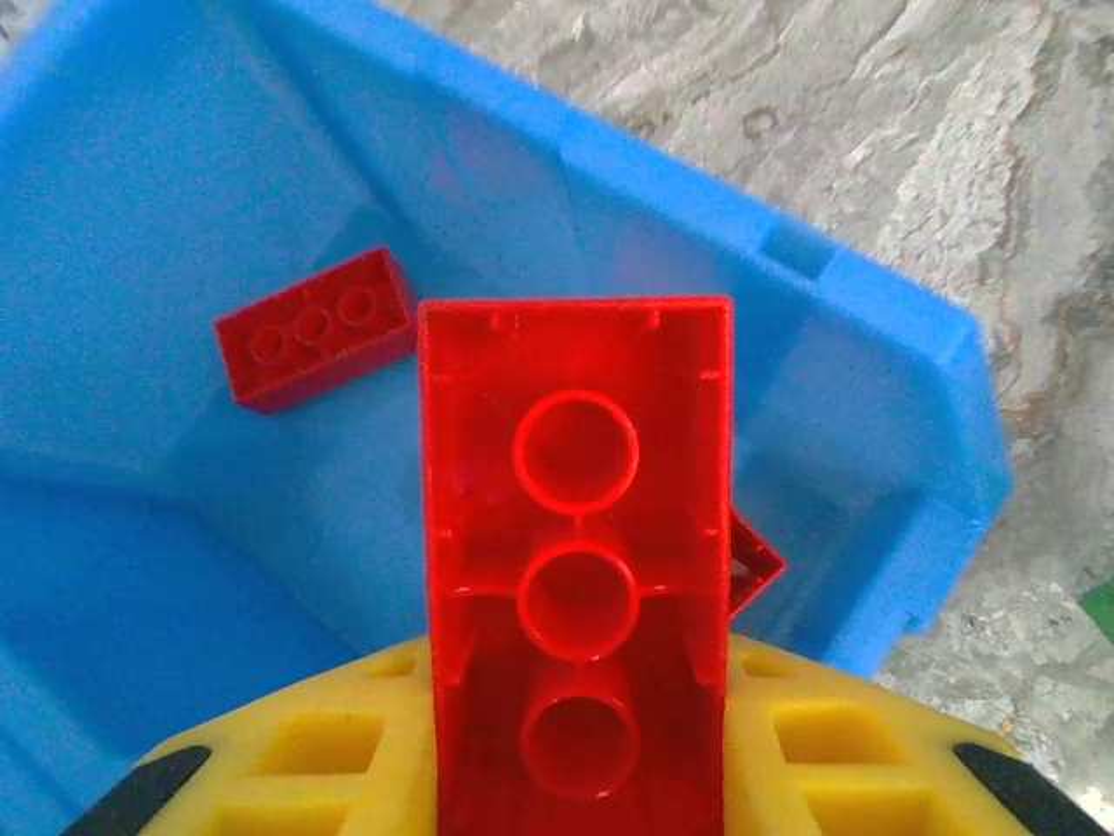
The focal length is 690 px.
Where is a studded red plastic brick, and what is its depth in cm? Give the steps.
Position in the image: (342, 323)
Endpoints: (228, 375), (409, 294)
Span in the image = √((409 − 228)² + (375 − 294)²) = 198 px
Physical span ≈ 6.6 cm
Depth = focal length × physical span / span in the image = 690 × 6.6 / 198 = 23.0 cm
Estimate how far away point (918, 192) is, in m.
0.232
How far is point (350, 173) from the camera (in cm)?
23.5
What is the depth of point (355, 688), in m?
0.075
